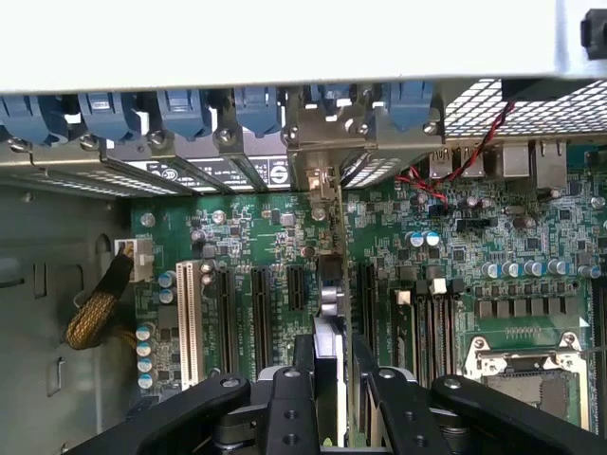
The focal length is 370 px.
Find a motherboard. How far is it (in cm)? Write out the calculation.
Pixel: (475, 286)
Opposite edges: (136, 289), (600, 289)
Size in pixels = 600 - 136 = 464 px
True size ~ 27.8 cm
Depth = focal length * true size / size in pixels = 370 * 27.8 / 464 = 22.2 cm
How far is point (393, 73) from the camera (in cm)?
7.0
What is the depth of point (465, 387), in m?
0.098
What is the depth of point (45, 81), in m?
0.068
